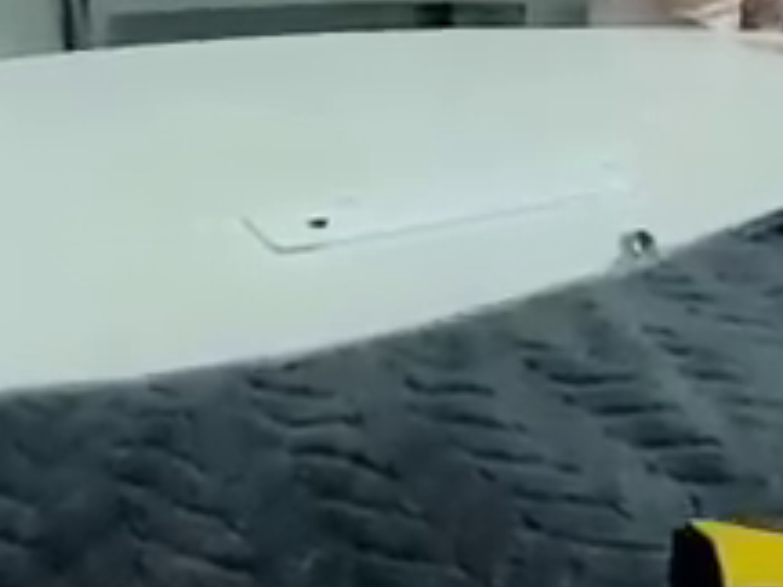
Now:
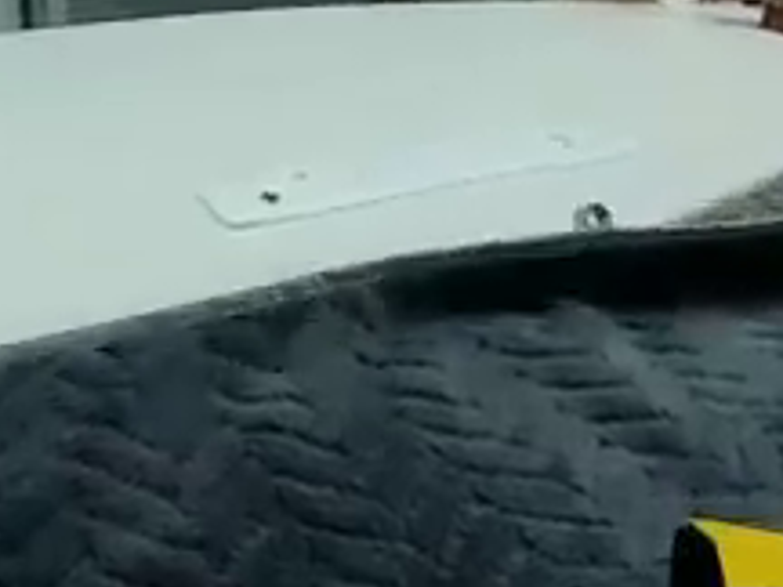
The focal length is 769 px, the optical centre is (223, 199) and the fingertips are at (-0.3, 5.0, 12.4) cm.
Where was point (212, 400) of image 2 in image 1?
[263, 425]
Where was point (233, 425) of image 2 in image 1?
[285, 450]
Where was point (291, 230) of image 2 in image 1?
[340, 255]
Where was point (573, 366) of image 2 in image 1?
[621, 392]
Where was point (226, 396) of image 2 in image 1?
[277, 421]
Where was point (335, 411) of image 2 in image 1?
[387, 437]
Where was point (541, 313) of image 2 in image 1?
[590, 340]
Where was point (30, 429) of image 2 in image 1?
[80, 450]
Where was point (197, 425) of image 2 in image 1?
[249, 450]
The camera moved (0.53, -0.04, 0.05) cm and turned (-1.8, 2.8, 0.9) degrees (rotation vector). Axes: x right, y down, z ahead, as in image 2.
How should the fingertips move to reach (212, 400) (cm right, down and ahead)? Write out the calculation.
Match in image 1: (263, 425)
Lens distortion: too large to triangulate
Estimated depth: about 21.9 cm
Right of the camera: about -0.3 cm
Down from the camera: about 5.9 cm
From the fingertips = (right, down, depth) - fingertips = (-0.3, 5.9, 21.9) - (-0.3, 5.0, 12.4) = (0.0, 0.9, 9.5) cm
Between the fingers? no
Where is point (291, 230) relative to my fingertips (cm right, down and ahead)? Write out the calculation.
Match in image 1: (340, 255)
Lens distortion: small
Corrected for the turn = (340, 255) rotated by (1.8, -2.8, -0.9) degrees = (302, 229)
Disparity in x = 302 - 291 = 11 px
Pixels from centre = 302 - 223 = 79 px
Depth = (focal length * move right - pixels from centre * move ahead) / disparity = (769 * 0.53 - 79 * 0.05) / 11 = (407.57 - 3.95) / 11 = 403.62 / 11 = 36.7 cm
Right of the camera = (x - centre x) * depth / focal length = (291 - 223) * 36.7 / 769 = 3.2 cm
Down from the camera = (y - centre y) * depth / focal length = (230 - 199) * 36.7 / 769 = 1.5 cm
From the fingertips = (right, down, depth) - fingertips = (3.2, 1.5, 36.7) - (-0.3, 5.0, 12.4) = (3.5, -3.5, 24.3) cm
Between the fingers? no
